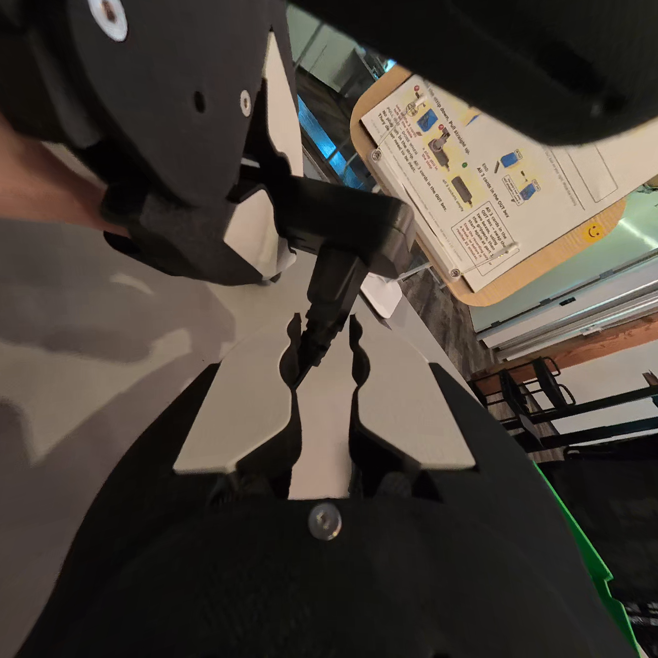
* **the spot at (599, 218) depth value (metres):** 0.363
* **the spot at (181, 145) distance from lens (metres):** 0.058
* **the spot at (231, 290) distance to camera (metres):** 0.274
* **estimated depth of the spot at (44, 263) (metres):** 0.176
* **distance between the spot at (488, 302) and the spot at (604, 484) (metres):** 1.380
